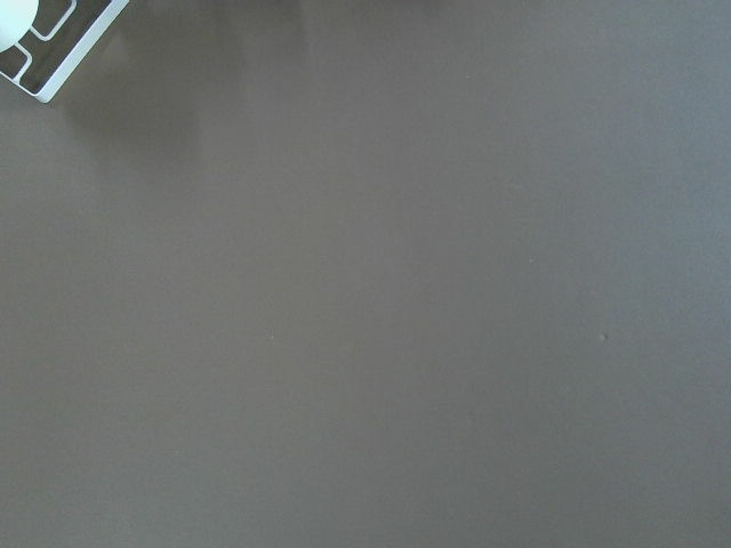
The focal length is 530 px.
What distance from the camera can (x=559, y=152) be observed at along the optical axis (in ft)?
1.398

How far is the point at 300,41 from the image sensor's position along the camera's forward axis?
438mm

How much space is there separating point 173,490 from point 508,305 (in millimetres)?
292

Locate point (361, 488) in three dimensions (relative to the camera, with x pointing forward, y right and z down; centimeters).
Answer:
(39.9, -0.3, 15.8)

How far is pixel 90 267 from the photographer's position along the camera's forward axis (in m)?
0.420

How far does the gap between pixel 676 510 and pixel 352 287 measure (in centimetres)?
29.5

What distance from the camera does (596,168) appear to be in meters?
0.425

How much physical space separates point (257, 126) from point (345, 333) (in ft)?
0.599

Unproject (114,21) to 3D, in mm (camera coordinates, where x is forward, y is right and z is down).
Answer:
(442, -210, -214)

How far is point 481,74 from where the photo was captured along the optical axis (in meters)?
0.434

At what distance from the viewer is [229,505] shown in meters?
0.399

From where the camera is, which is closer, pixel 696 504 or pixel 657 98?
pixel 696 504

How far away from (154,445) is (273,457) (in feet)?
0.299

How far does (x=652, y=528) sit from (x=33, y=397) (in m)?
0.480

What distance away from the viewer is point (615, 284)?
41.4cm

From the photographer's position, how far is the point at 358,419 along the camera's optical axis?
15.93 inches

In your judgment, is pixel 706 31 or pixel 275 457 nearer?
pixel 275 457

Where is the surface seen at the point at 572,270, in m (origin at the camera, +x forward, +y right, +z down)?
(0.416, 0.162, -0.006)

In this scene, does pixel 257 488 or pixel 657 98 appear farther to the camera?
pixel 657 98

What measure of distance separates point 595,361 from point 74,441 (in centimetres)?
40.3

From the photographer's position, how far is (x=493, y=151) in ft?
1.400
